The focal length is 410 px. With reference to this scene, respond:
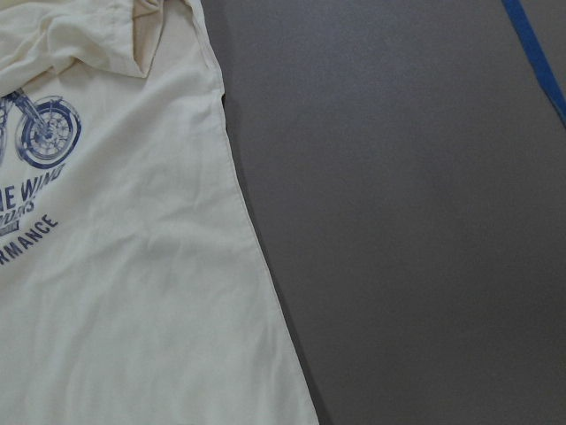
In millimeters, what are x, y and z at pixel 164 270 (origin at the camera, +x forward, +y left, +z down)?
(264, 76, 38)

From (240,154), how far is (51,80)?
0.517 ft

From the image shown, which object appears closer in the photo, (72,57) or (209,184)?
(209,184)

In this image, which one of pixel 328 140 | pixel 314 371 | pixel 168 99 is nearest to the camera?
pixel 314 371

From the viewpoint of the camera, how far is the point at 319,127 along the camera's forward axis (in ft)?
0.879

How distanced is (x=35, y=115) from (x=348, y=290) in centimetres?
25.6

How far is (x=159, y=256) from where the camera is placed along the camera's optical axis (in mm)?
266

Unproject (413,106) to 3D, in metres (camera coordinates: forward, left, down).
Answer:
(0.260, -0.083, -0.066)

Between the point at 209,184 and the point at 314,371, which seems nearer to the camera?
the point at 314,371

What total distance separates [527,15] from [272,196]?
0.199 metres

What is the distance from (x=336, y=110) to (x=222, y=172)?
86mm

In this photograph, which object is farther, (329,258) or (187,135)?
(187,135)

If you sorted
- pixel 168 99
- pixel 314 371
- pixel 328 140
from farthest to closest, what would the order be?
pixel 168 99 → pixel 328 140 → pixel 314 371

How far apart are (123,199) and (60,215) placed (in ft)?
0.145

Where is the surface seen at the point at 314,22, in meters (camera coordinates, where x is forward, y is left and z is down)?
(0.282, -0.022, -0.130)

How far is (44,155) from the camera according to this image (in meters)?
0.290

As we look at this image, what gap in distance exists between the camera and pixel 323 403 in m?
0.238

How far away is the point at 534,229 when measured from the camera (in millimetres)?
236

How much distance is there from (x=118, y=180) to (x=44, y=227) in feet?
0.193

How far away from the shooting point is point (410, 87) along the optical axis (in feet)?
0.862

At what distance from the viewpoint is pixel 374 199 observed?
254 millimetres

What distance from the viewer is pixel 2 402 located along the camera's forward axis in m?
0.260

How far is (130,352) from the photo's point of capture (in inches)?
10.16
